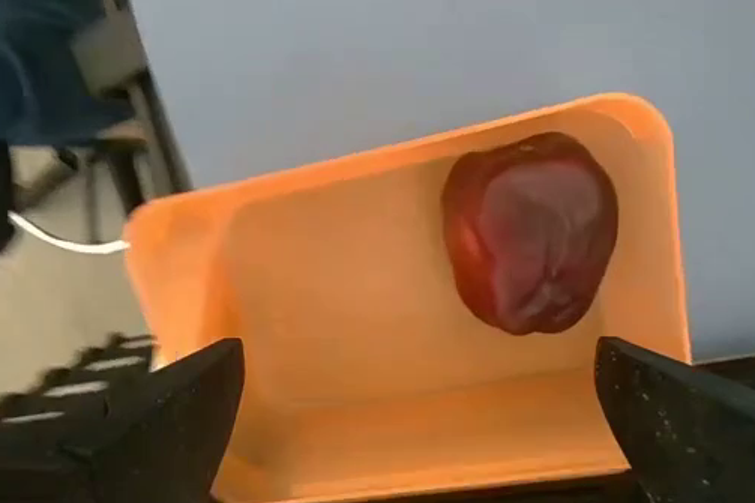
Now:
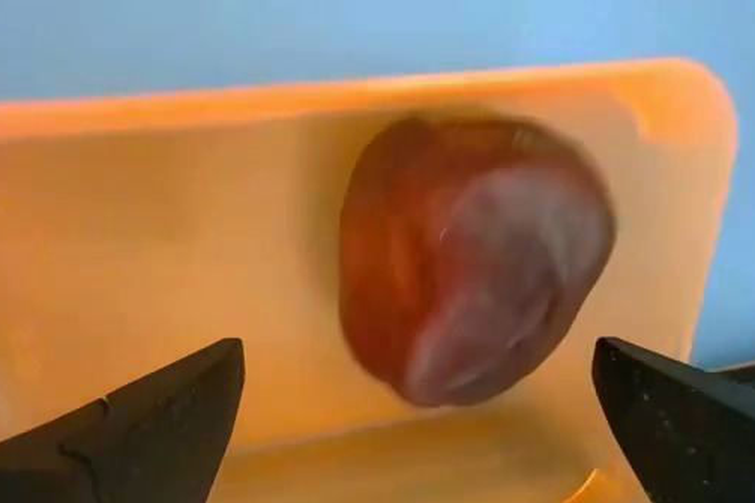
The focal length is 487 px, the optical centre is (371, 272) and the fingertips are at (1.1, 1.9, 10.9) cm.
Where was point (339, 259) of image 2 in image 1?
[447, 251]
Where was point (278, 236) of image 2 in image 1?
[412, 240]
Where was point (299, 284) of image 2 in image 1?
[429, 270]
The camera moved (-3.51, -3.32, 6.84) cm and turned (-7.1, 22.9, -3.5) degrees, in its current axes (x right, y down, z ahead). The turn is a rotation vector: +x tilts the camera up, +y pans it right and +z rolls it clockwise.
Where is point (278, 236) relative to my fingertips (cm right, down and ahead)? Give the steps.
Same point in image 1: (412, 240)
Lens distortion: small
With the camera's turn undone = (412, 240) rotated by (7.1, -22.9, 3.5) degrees = (215, 171)
Shift in y = 171 - 236 = -65 px
Pixels from centre = 171 - 272 = -101 px
Depth = (focal length * move down - pixels from centre * move ahead) / shift = (487 * (-3.32) - (-101) * 6.84) / (-65) = (-1616.84 - (-690.84)) / (-65) = -926 / (-65) = 14.2 cm
Right of the camera = (x - centre x) * depth / focal length = (278 - 371) * 14.2 / 487 = -2.7 cm
Down from the camera = (y - centre y) * depth / focal length = (236 - 272) * 14.2 / 487 = -1.0 cm
From the fingertips = (right, down, depth) - fingertips = (-2.7, -1.0, 14.2) - (1.1, 1.9, 10.9) = (-3.8, -2.9, 3.3) cm
Is that point where the fingertips would close? no
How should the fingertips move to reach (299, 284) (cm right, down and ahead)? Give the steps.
Same point in image 1: (429, 270)
Lens distortion: small
With the camera's turn undone = (429, 270) rotated by (7.1, -22.9, 3.5) degrees = (232, 205)
Shift in y = 205 - 284 = -79 px
Pixels from centre = 205 - 272 = -67 px
Depth = (focal length * move down - pixels from centre * move ahead) / shift = (487 * (-3.32) - (-67) * 6.84) / (-79) = (-1616.84 - (-458.28)) / (-79) = -1158.56 / (-79) = 14.7 cm
Right of the camera = (x - centre x) * depth / focal length = (299 - 371) * 14.7 / 487 = -2.2 cm
Down from the camera = (y - centre y) * depth / focal length = (284 - 272) * 14.7 / 487 = 0.4 cm
From the fingertips = (right, down, depth) - fingertips = (-2.2, 0.4, 14.7) - (1.1, 1.9, 10.9) = (-3.3, -1.5, 3.8) cm
Is that point where the fingertips would close? no
